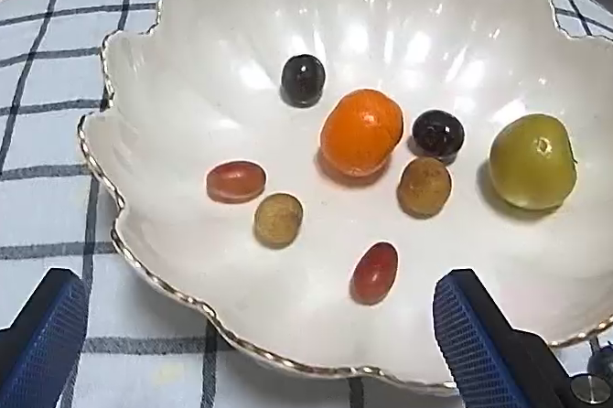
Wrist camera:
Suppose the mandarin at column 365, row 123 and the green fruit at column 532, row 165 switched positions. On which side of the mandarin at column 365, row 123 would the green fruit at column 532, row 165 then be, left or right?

left

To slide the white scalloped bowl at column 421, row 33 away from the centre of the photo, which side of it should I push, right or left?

left

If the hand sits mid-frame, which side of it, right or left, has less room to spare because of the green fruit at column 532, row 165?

right

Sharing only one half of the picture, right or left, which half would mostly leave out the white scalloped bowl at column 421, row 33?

left

